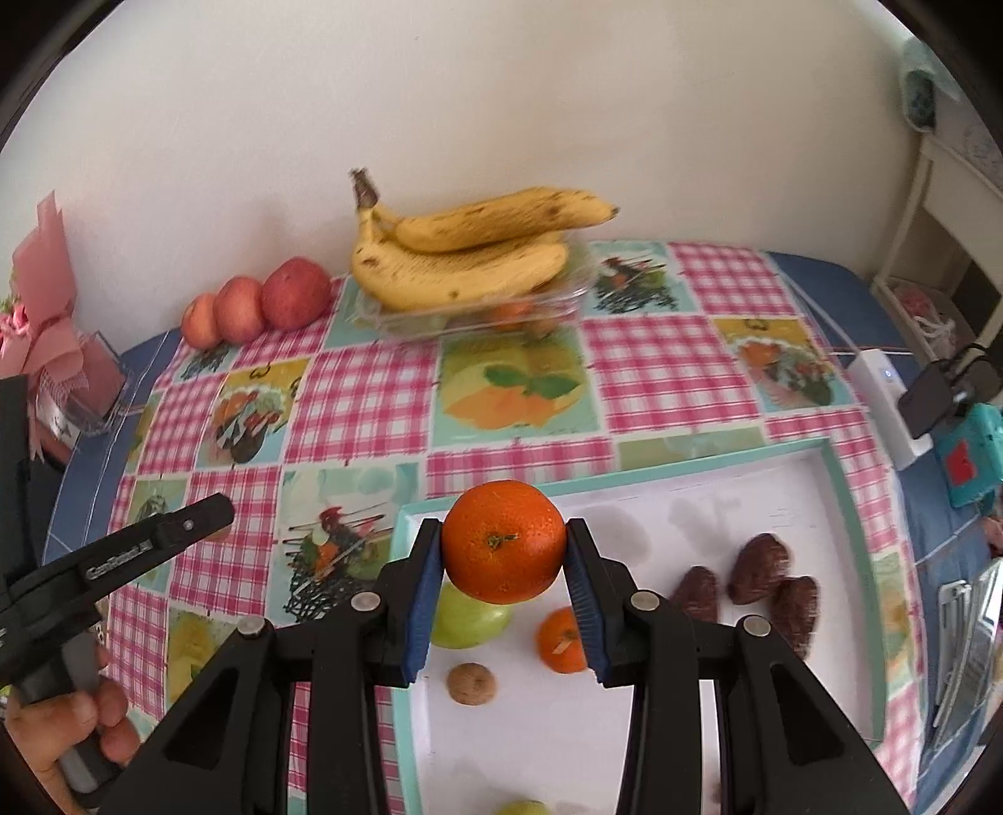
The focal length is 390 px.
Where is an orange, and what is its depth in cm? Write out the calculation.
Location: (503, 533)
Endpoints: (441, 542), (565, 542)
Apparent span = 565 - 441 = 124 px
True span ≈ 3.6 cm
Distance from the camera = focal length · true span / apparent span = 390 · 3.6 / 124 = 11.3 cm
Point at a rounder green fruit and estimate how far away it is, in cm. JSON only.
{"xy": [464, 620], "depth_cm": 16.9}
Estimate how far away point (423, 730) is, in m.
0.164
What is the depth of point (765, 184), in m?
0.290
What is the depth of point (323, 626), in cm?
6.6
